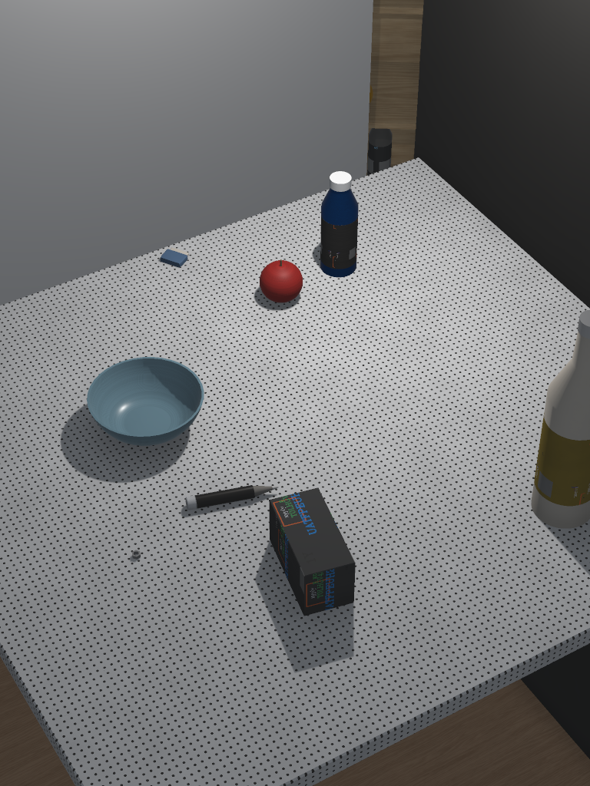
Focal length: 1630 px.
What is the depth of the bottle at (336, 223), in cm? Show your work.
Physical span ≈ 5.0 cm
Endpoints: (321, 223), (357, 224)
Span in the image = √((357 − 321)² + (224 − 223)²) = 36 px
Depth = focal length × physical span / span in the image = 1630 × 5.0 / 36 = 226.4 cm
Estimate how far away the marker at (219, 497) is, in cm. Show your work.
Physical span ≈ 11.6 cm
Endpoints: (186, 503), (278, 487)
Span in the image = √((278 − 186)² + (503 − 487)²) = 93 px
Depth = focal length × physical span / span in the image = 1630 × 11.6 / 93 = 203.3 cm
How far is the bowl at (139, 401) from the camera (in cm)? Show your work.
Physical span ≈ 14.6 cm
Endpoints: (87, 401), (202, 401)
Span in the image = 202 − 87 = 115 px
Depth = focal length × physical span / span in the image = 1630 × 14.6 / 115 = 206.9 cm
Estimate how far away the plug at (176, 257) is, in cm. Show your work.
Physical span ≈ 3.6 cm
Endpoints: (162, 253), (185, 260)
Span in the image = √((185 − 162)² + (260 − 253)²) = 24 px
Depth = focal length × physical span / span in the image = 1630 × 3.6 / 24 = 244.5 cm
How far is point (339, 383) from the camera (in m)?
2.157
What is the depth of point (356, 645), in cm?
183.7
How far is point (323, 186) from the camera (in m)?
2.717
